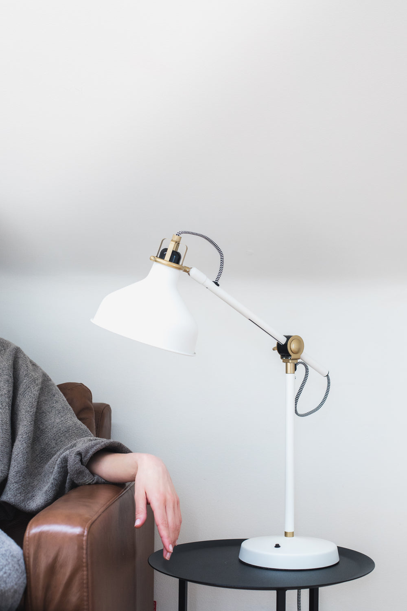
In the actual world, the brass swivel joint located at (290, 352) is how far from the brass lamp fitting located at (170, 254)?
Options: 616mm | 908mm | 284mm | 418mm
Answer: 284mm
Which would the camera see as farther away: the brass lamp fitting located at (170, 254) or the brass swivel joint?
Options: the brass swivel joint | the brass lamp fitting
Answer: the brass swivel joint
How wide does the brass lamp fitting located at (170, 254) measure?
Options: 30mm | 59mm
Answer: 59mm
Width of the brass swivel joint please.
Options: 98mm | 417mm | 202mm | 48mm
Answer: 48mm
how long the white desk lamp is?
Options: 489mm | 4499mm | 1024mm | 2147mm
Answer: 489mm
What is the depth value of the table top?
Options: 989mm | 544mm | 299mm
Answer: 989mm
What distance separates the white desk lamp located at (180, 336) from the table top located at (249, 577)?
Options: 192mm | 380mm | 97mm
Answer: 380mm
